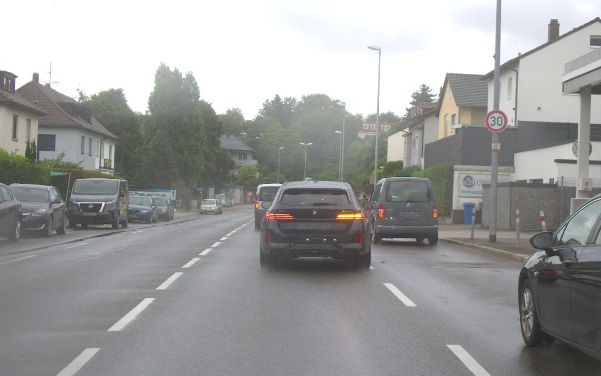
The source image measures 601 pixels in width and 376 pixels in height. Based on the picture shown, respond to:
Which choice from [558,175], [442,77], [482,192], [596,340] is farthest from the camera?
[482,192]

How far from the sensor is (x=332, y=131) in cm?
1706

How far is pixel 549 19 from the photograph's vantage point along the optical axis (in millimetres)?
27684

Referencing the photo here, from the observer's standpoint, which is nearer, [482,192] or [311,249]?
[311,249]

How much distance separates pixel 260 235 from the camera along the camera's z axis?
56.4 ft

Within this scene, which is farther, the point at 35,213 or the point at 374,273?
the point at 35,213

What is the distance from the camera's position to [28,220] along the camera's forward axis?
89.5 ft

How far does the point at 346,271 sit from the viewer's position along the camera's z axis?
56.6 feet

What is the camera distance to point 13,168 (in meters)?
38.6

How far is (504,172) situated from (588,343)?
151 ft

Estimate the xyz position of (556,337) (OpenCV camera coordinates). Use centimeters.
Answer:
(213, 126, 887)

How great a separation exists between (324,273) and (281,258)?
732 mm

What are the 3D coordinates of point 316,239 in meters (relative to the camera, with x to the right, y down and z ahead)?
(0.28, 0.86, 16.86)

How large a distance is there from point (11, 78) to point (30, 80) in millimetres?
4976

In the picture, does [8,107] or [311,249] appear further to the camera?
[8,107]

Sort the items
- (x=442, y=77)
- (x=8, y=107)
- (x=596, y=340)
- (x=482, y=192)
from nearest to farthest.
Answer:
(x=596, y=340), (x=442, y=77), (x=482, y=192), (x=8, y=107)

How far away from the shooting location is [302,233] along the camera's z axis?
1721 centimetres

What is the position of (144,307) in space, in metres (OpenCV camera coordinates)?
(-1.76, 1.40, 12.27)

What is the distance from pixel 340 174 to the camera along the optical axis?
17291mm

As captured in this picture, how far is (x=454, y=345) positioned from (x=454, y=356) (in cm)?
66

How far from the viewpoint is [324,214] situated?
17.1 metres

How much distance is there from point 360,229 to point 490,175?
3717cm

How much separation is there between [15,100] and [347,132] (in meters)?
48.8
